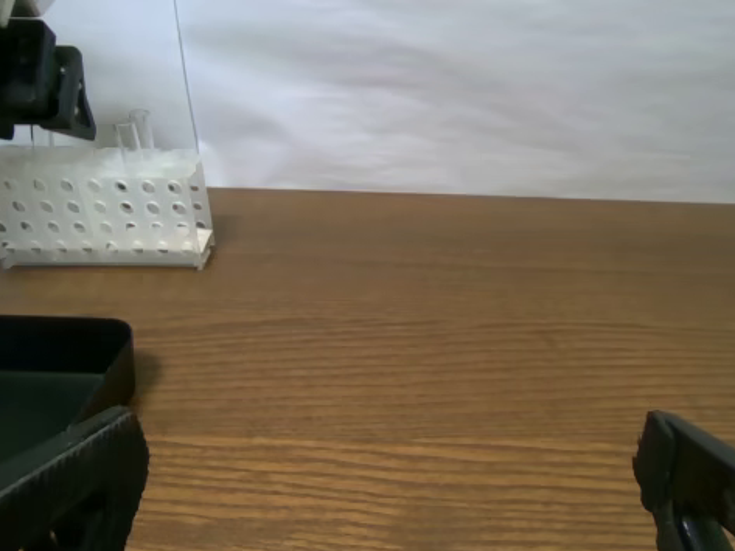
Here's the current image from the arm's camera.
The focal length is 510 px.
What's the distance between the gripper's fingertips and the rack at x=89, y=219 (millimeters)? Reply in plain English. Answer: The straight-line distance between the gripper tips and the rack at x=89, y=219 is 433 millimeters.
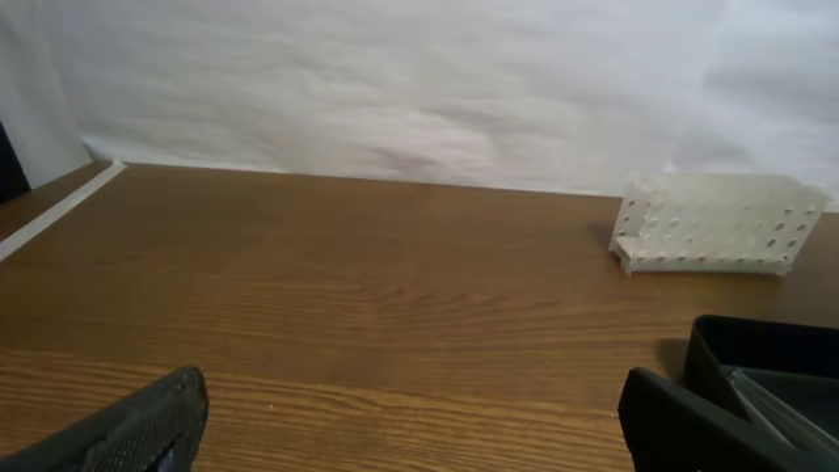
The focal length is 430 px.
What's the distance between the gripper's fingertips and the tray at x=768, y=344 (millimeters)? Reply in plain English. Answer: The straight-line distance between the gripper tips and the tray at x=768, y=344 is 357 millimeters.
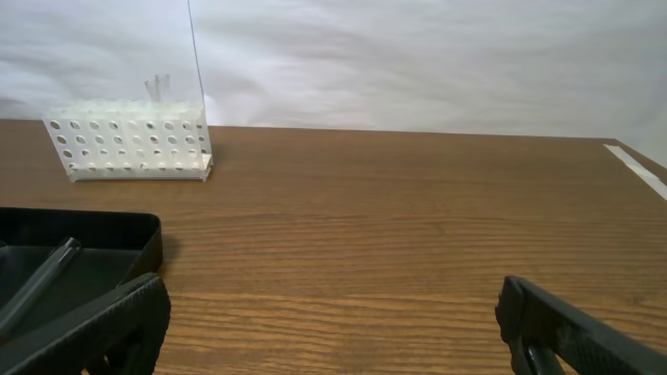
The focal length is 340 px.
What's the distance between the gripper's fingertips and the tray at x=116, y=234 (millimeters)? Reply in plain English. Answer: The straight-line distance between the gripper tips and the tray at x=116, y=234 is 316 millimeters.
